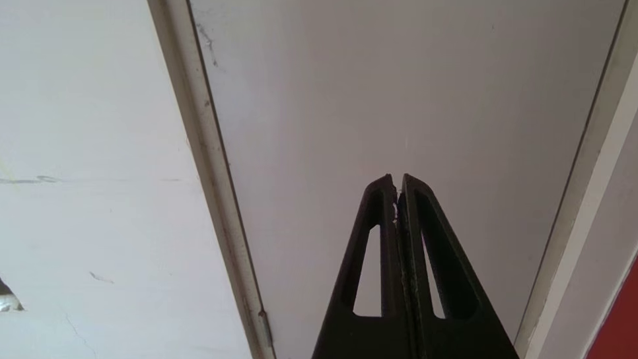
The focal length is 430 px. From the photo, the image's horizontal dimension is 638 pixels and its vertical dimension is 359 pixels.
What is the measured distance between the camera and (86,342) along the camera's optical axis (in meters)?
0.915

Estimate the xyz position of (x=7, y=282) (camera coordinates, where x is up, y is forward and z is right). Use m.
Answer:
(-0.192, 0.827, -0.570)

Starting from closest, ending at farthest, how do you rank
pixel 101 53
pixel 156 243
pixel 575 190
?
pixel 101 53, pixel 575 190, pixel 156 243

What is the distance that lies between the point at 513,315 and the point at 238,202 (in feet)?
1.877

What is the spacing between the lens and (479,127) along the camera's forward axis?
587 mm

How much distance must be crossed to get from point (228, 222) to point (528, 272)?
1.761ft

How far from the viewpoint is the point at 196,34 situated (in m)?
0.561

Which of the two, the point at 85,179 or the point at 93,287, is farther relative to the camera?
the point at 93,287

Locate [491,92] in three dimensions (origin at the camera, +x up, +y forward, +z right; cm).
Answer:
(11.6, 55.7, 23.0)

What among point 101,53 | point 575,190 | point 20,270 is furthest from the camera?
point 20,270

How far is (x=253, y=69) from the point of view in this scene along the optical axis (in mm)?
574

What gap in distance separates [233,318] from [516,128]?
0.608 metres

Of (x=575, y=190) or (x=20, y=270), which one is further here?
(x=20, y=270)

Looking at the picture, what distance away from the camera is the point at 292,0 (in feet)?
1.714

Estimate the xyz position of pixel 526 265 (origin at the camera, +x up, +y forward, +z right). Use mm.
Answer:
(-153, 722, 370)

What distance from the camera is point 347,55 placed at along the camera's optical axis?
55.1cm

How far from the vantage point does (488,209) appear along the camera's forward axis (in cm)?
66.1

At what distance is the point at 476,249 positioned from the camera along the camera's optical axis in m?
0.711

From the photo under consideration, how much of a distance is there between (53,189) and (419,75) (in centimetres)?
56.7

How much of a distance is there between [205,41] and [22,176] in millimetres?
362

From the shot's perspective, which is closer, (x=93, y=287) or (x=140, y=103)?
(x=140, y=103)

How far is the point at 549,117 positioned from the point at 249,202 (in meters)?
0.463

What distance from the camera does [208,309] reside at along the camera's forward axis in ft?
2.689
